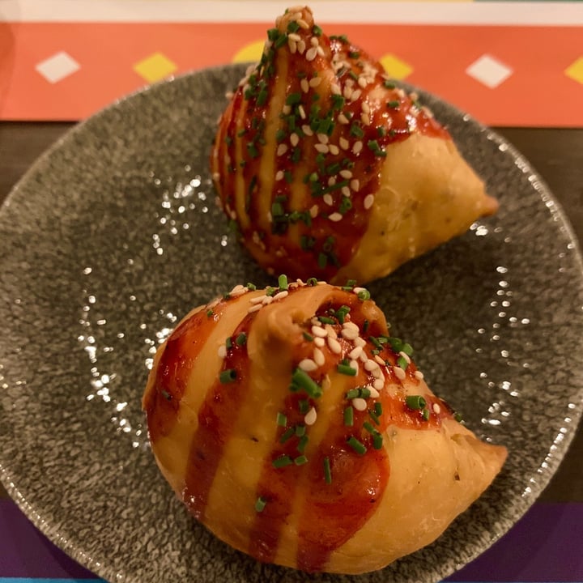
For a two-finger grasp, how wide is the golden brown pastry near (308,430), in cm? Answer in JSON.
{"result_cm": 6.9}
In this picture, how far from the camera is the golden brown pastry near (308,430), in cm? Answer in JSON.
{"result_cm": 22.9}
